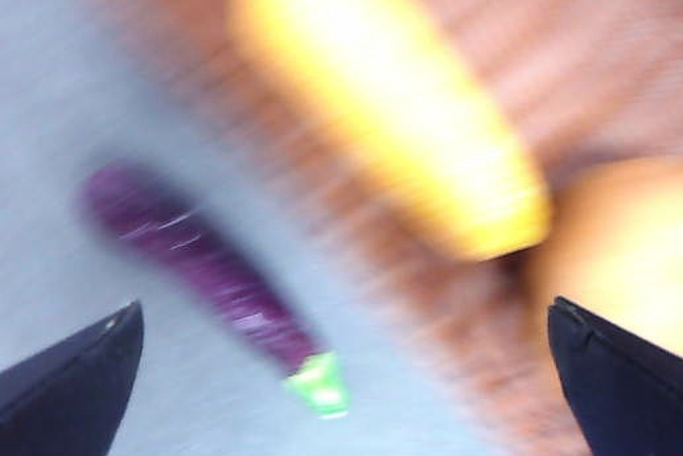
Camera-to-purple eggplant at pixel column 134, row 205 range?
about 11.9 inches

If you want to line up with the purple eggplant at pixel column 134, row 205, is it a left or a right move?
left

